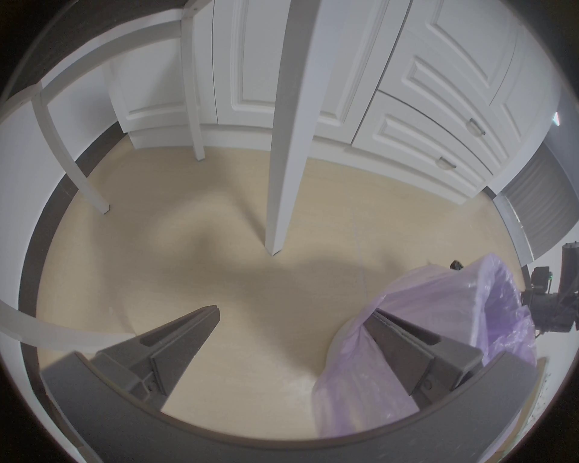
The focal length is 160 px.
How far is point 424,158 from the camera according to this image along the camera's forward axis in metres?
0.409

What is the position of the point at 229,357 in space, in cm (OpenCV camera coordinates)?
(-9.6, 20.2, 19.8)

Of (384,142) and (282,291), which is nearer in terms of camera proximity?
(282,291)

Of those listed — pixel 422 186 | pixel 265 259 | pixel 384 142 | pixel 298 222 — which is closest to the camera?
pixel 265 259

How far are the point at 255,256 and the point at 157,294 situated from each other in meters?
0.205

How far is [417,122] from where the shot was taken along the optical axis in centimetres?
31.4

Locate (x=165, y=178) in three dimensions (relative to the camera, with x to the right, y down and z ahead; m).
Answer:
(-0.354, -0.153, 0.358)

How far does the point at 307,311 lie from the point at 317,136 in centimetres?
45.7

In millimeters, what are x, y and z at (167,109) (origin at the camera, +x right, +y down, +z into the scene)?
(-359, -359, 308)

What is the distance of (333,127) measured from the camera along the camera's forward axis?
38.2 centimetres

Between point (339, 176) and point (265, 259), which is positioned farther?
point (339, 176)

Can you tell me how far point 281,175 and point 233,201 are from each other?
0.813ft

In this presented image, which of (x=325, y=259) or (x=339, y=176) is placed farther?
(x=339, y=176)

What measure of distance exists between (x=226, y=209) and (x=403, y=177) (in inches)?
25.17

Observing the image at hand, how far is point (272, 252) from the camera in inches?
11.36

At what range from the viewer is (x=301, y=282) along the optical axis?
28.4 cm

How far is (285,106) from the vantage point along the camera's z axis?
9.1cm

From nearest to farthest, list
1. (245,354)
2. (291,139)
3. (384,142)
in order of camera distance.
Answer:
(291,139)
(245,354)
(384,142)

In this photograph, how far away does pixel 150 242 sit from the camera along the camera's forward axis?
0.267 metres

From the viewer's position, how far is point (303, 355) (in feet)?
0.715

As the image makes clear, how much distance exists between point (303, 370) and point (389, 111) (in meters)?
0.616

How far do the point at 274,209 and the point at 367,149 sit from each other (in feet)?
1.390

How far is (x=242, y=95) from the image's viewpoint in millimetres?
310
